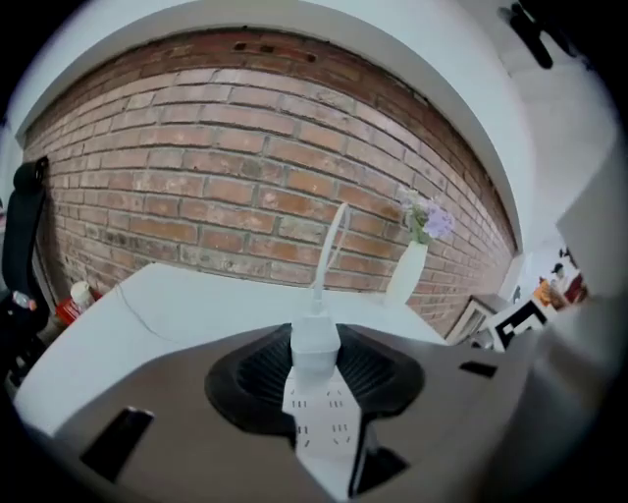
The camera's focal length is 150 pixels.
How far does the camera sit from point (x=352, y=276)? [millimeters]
450 millimeters.
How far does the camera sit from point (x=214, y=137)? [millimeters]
251 millimeters.
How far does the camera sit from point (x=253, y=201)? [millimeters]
321 millimeters.
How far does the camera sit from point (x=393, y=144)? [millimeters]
343 millimeters.
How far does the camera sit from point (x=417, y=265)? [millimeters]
362 millimeters.
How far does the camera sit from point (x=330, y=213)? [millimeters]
370 millimeters.
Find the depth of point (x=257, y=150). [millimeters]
286 millimeters.
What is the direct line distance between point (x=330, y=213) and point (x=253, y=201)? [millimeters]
189 millimeters.
